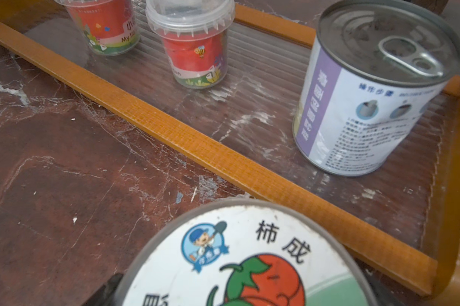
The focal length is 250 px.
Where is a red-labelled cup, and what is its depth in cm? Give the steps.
Pixel: (190, 2)
Opposite edges: (155, 31), (226, 31)
Size in the image = 226 - 155 = 71 px
Real size ≈ 5.4 cm
Distance from the camera = focal length · real size / size in the image = 250 · 5.4 / 71 = 19.0 cm
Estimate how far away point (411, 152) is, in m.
0.21
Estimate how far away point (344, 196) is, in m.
0.19
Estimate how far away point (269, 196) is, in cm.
16.8
